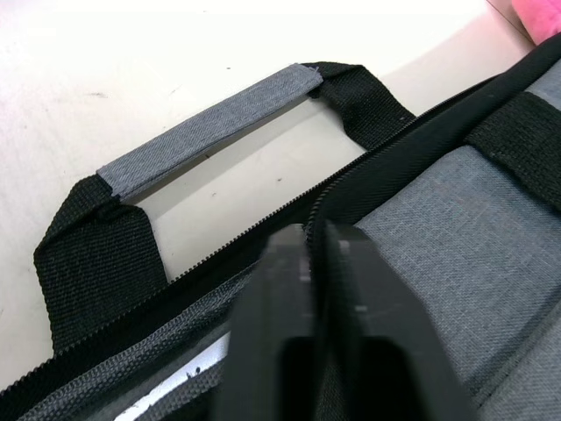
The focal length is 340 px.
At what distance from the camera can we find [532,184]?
4.26 inches

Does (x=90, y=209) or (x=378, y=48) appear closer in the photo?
(x=90, y=209)

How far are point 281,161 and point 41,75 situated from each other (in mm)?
95

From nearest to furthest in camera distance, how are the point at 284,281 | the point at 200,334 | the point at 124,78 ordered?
the point at 284,281
the point at 200,334
the point at 124,78

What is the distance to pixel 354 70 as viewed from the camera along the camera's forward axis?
0.158m

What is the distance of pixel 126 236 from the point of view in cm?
11.2

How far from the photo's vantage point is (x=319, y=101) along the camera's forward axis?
156mm

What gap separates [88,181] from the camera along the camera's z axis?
11.5 centimetres

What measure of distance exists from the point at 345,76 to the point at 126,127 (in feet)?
0.316

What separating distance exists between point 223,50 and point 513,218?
129 mm

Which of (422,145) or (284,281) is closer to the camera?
(284,281)

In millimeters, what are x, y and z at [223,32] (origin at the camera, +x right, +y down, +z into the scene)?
(-25, -79, 155)

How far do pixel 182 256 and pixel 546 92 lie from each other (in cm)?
14.7

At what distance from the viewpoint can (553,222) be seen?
10.5 centimetres

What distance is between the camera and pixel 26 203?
110mm

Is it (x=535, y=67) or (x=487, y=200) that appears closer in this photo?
(x=487, y=200)

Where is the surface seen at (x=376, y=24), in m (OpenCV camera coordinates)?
(0.053, -0.099, 0.185)

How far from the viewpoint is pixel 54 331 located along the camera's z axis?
0.097 m

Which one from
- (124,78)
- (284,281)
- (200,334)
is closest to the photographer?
(284,281)

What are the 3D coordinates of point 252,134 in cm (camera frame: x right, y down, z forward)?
(-1.1, -3.0, 14.0)

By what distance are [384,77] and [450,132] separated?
6.4cm

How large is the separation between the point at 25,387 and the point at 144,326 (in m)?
0.029

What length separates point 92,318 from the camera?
3.89 inches
